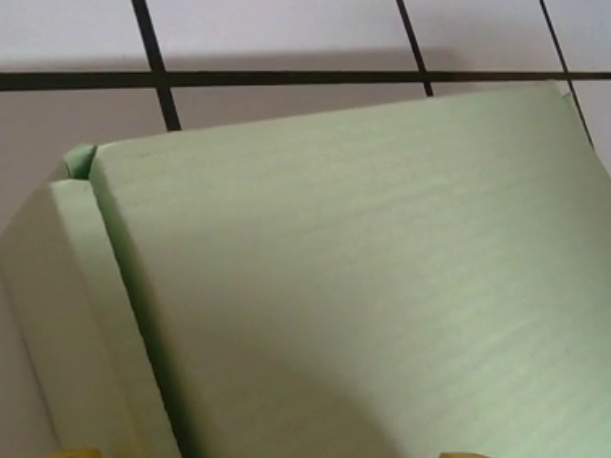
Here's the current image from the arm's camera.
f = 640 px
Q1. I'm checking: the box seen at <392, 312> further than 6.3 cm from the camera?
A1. yes

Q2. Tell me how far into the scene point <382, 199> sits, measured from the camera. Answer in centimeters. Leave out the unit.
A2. 12.0

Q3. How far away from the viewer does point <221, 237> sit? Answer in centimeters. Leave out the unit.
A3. 9.5

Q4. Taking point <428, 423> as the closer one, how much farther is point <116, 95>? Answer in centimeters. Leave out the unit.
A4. 3.5

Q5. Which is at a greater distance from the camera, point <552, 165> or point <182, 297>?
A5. point <552, 165>

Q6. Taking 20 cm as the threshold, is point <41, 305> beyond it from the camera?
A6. no

